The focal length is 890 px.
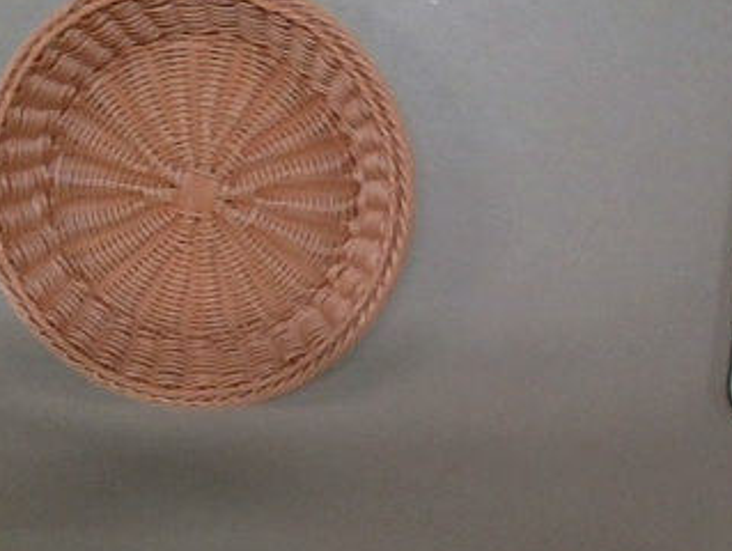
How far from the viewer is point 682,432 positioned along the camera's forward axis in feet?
2.297

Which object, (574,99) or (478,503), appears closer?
(574,99)

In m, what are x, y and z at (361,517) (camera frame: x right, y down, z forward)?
(-0.004, 0.192, 0.696)

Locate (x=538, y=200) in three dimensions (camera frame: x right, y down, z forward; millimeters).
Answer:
(126, -54, 663)

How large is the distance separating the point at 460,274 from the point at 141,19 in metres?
0.287

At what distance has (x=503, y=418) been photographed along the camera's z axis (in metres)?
0.690

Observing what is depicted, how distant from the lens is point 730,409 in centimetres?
69.9

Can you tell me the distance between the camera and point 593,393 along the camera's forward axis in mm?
690

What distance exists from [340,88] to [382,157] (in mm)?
54

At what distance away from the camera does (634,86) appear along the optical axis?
2.144 feet

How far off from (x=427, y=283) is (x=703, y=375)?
0.744 ft

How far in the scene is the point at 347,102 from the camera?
613 mm

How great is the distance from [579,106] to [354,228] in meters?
0.185

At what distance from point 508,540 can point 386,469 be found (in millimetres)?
116

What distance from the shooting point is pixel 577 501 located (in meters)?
0.705

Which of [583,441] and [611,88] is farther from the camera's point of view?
[583,441]

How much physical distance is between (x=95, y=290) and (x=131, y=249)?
41 millimetres

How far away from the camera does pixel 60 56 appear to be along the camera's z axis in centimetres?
58.8

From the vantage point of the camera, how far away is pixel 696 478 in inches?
27.84

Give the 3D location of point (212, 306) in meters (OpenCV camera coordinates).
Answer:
(-0.113, 0.023, 0.648)

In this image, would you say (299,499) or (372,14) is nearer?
(372,14)
